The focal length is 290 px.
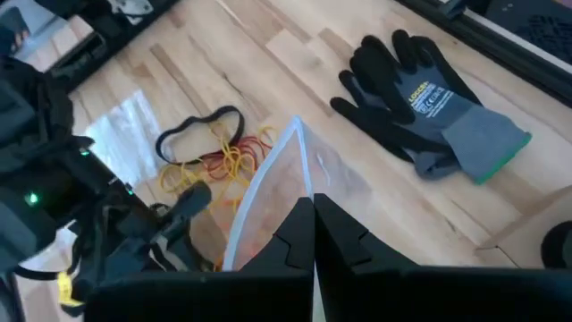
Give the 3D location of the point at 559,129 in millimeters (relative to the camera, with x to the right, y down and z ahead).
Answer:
(301, -34, 314)

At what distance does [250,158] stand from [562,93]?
37.1 centimetres

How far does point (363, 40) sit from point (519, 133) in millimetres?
213

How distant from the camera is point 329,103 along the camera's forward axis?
1.303 feet

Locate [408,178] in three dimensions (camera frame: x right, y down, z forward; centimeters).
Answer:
(14.8, 2.1, 34.2)

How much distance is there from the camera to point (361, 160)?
364 millimetres

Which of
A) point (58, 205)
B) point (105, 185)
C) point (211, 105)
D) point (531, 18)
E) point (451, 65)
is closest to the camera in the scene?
point (58, 205)

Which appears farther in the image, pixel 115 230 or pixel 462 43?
pixel 462 43

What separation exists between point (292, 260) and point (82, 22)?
772 mm

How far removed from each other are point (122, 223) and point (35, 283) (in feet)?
1.044

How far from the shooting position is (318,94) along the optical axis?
0.411m

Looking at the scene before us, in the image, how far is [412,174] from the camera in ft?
1.122

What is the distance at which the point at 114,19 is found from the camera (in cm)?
52.3

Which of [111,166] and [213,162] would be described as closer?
[213,162]

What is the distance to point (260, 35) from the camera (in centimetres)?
47.6

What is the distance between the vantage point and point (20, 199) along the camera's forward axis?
0.688 feet

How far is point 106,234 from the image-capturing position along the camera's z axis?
9.97 inches
